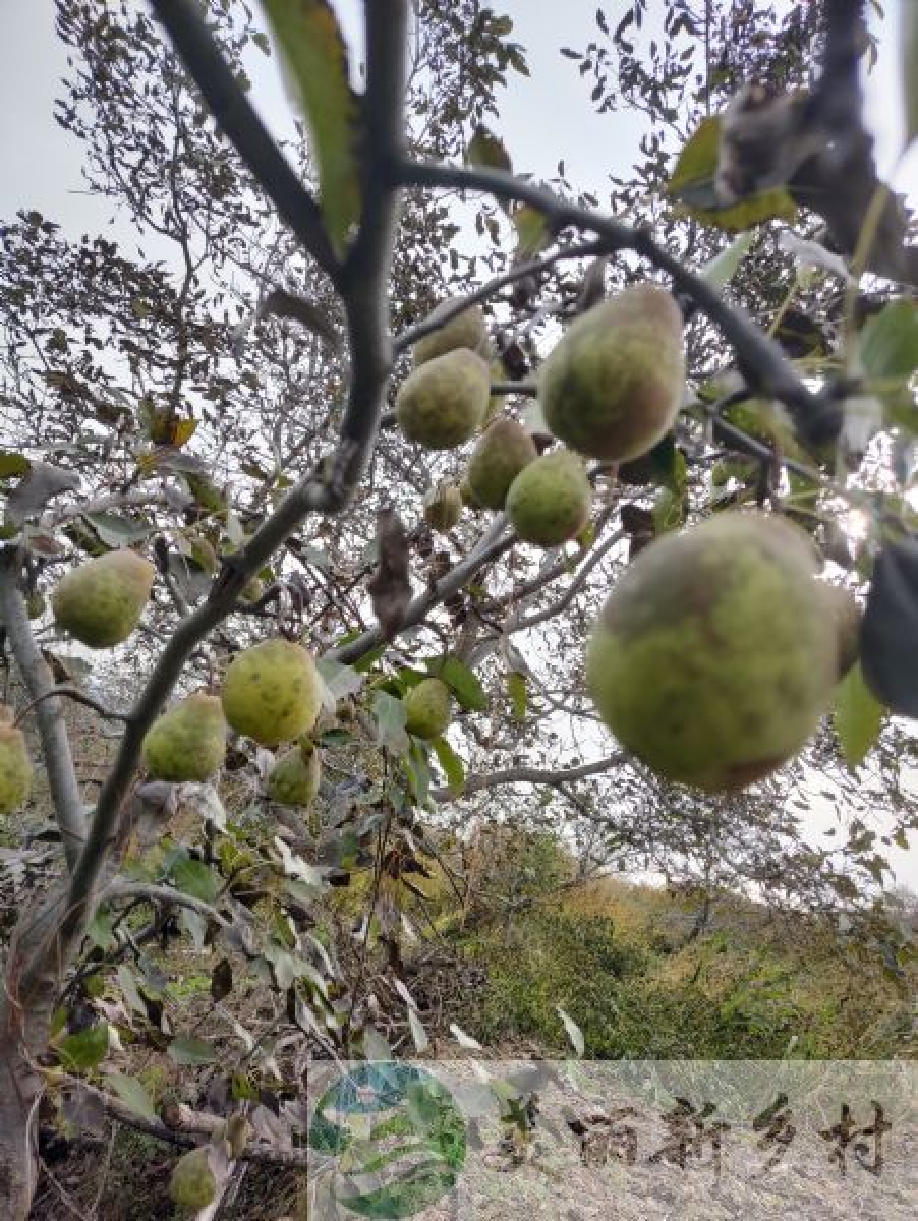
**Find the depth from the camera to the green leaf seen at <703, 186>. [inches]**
Around 16.0 inches.

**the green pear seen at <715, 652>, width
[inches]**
Maybe 3.2 inches.

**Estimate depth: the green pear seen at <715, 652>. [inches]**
It's roughly 11.9 inches from the lens.

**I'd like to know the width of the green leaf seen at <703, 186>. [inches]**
2.0 inches

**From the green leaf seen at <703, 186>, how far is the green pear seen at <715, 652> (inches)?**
It's about 8.0 inches.

